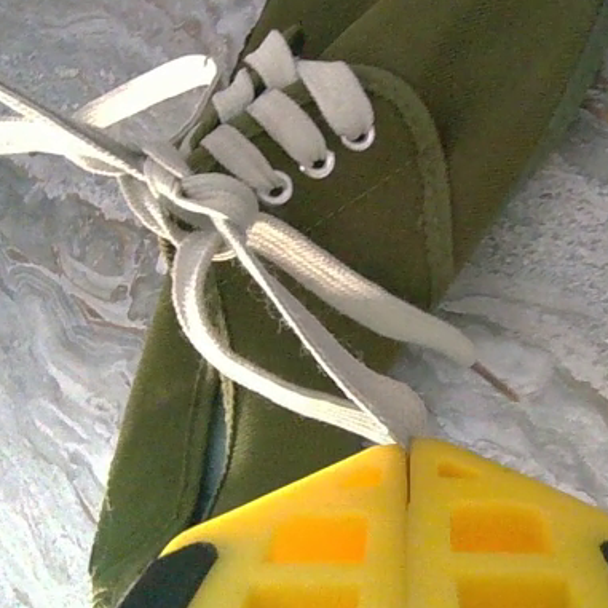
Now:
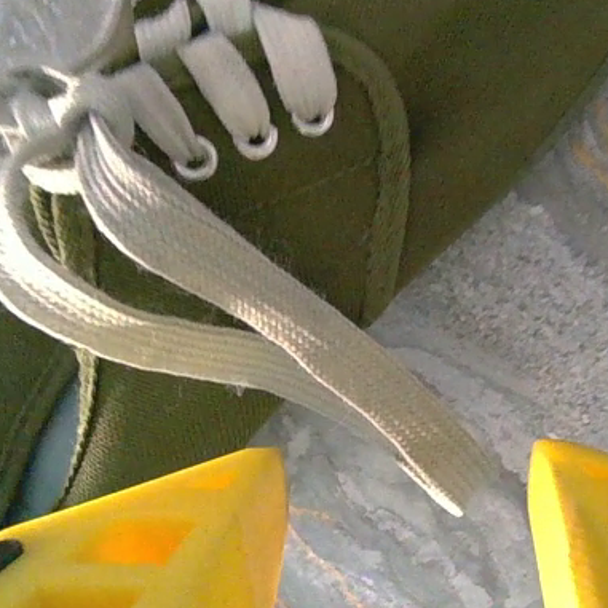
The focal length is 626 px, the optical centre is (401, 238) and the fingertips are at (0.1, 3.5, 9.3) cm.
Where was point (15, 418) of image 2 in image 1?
[186, 429]
